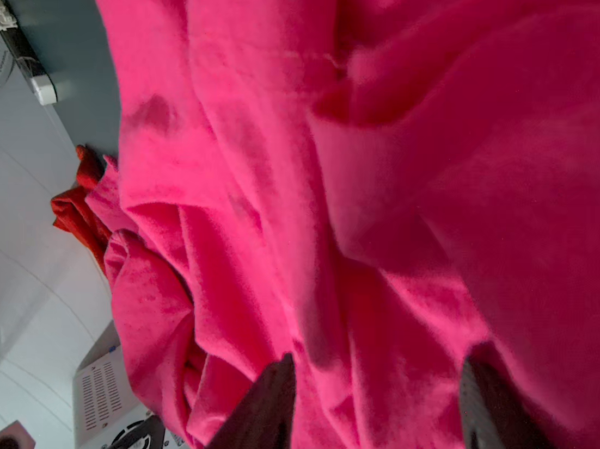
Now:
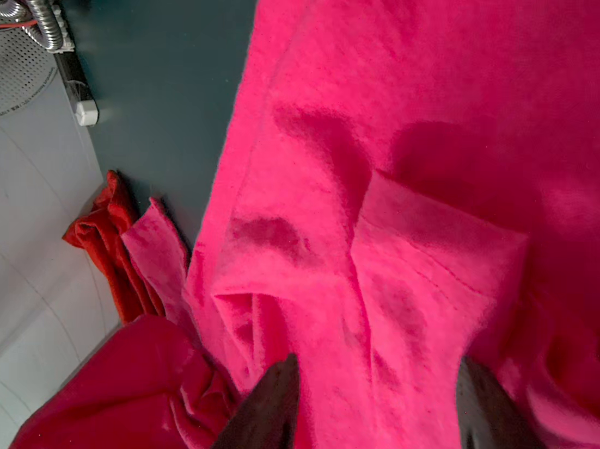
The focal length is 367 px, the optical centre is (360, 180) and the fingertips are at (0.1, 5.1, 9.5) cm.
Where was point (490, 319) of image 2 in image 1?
[295, 81]
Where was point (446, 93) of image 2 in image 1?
out of view
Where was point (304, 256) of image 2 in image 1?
[172, 123]
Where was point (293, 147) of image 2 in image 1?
out of view
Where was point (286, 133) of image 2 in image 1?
out of view
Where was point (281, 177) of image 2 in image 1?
[135, 39]
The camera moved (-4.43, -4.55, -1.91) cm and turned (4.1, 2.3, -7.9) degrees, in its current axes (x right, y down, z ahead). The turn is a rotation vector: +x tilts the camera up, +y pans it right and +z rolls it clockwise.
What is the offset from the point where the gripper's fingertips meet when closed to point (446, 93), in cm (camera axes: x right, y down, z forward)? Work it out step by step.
Match in image 1: out of view, so can't triangulate
Estimated depth ≈ 10.2 cm
Right of the camera = (x - centre x) × depth / focal length = (446 - 360) × 10.2 / 367 = 2.4 cm
Down from the camera = (y - centre y) × depth / focal length = (93 - 180) × 10.2 / 367 = -2.4 cm
From the fingertips = (right, down, depth) - fingertips = (2.4, -2.4, 10.2) - (0.1, 5.1, 9.5) = (2.3, -7.5, 0.7) cm
Would closing now pinch that exact spot? no
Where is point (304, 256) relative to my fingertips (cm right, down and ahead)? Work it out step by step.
Match in image 1: (172, 123)
Lens distortion: small
Without the rotation = (172, 123) rotated by (-4.1, -2.3, 7.9) degrees = (163, 122)
Parallax in x = 163 - 304 = -141 px
Pixels from centre = 163 - 360 = -197 px
Depth = (focal length × move right - pixels from centre × move ahead) / parallax = (367 × (-4.43) - (-197) × (-1.91)) / (-141) = (-1625.81 - 376.27) / (-141) = -2002.08 / (-141) = 14.2 cm
Right of the camera ≈ -2.2 cm
Down from the camera ≈ 2.8 cm
From the fingertips = (right, down, depth) - fingertips = (-2.2, 2.8, 14.2) - (0.1, 5.1, 9.5) = (-2.3, -2.3, 4.7) cm
Would closing now pinch that exact spot? no
